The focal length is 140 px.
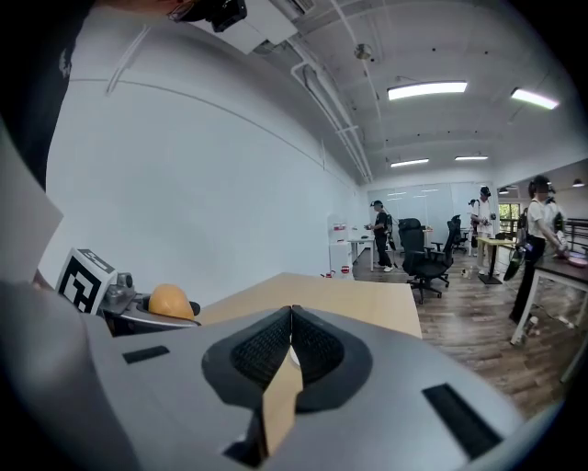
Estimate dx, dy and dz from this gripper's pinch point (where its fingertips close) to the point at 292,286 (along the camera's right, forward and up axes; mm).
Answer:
(-3, 793, -281)

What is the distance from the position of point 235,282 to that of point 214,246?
27.7 cm

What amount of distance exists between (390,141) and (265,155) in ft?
14.261

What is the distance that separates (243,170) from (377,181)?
4.833 meters

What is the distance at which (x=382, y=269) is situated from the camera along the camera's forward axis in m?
2.677

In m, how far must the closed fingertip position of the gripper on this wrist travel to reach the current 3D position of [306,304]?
0.624

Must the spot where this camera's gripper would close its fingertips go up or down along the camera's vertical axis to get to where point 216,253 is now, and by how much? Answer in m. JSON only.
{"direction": "down", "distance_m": 0.045}

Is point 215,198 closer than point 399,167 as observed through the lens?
Yes

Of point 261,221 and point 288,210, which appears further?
point 288,210

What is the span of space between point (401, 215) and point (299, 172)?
4.257 m

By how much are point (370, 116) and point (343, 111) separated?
5.740ft

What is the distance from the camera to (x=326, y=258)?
6.610 feet

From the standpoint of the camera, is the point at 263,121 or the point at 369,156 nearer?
the point at 263,121

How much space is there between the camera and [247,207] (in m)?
0.933

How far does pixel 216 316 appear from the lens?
0.565 meters

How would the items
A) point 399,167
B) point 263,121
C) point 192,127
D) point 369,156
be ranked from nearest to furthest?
point 192,127
point 263,121
point 399,167
point 369,156

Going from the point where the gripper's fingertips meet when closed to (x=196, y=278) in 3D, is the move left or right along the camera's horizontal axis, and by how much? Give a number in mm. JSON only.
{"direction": "left", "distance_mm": 520}

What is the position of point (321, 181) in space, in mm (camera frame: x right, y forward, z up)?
(396, 1942, 810)

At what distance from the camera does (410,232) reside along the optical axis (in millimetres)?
1678

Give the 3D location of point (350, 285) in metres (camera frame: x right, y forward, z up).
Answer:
(0.357, 0.818, -0.310)

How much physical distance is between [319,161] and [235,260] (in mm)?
1864

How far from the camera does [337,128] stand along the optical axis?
5.811ft

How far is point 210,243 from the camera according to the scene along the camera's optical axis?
72.1cm

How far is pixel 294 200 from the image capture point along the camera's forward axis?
1.393 m

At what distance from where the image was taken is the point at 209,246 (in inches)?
28.18

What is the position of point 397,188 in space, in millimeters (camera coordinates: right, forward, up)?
(3446, 3874, 1623)

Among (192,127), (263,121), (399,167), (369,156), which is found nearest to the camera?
(192,127)
